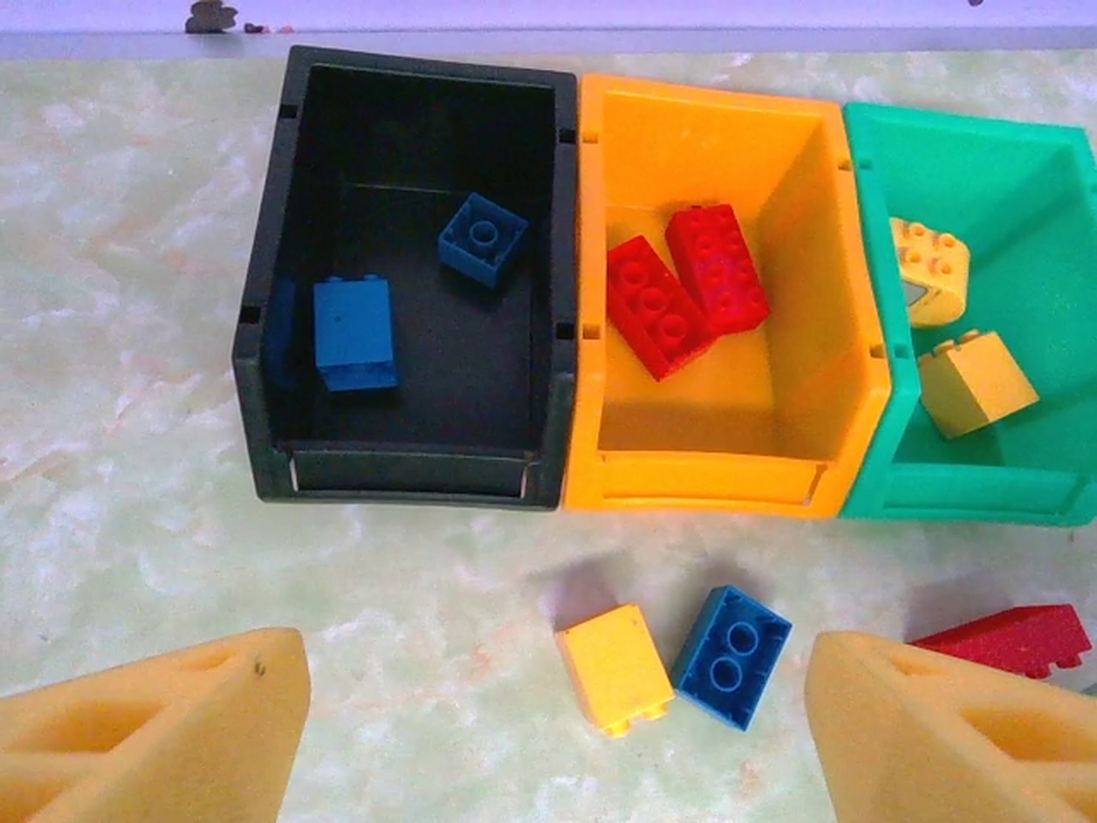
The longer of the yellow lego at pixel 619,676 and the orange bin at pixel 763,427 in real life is the orange bin.
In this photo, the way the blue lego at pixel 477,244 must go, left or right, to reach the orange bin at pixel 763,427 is right.
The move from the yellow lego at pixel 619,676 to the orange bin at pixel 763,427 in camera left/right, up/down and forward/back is 8cm right, 9cm up and 7cm forward.
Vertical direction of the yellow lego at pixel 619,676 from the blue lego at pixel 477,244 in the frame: down
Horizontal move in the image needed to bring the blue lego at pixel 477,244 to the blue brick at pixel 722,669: right.
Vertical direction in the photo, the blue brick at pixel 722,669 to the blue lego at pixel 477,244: up.
